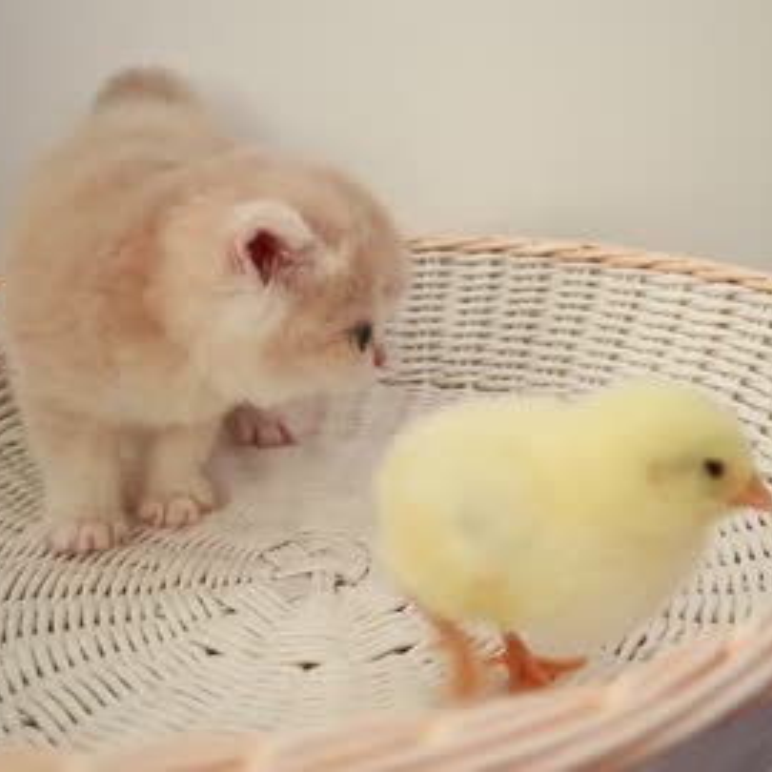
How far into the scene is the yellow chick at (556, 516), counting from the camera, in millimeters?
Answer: Approximately 383 millimeters
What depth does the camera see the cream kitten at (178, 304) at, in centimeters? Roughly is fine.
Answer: Approximately 46 centimeters
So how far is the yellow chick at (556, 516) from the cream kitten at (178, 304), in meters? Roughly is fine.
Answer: Approximately 0.13 meters
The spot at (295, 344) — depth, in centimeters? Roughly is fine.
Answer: Approximately 47 centimeters
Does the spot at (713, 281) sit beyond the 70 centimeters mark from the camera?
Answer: No
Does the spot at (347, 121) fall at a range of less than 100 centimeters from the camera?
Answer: Yes
